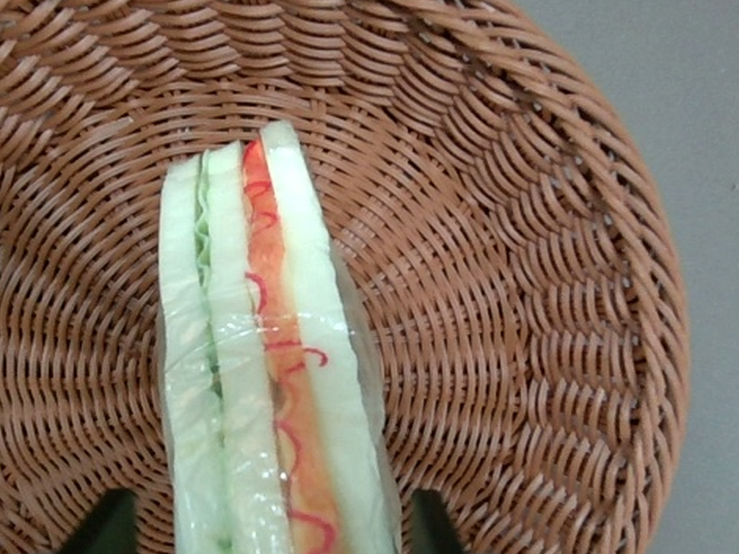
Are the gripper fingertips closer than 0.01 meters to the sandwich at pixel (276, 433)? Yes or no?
No

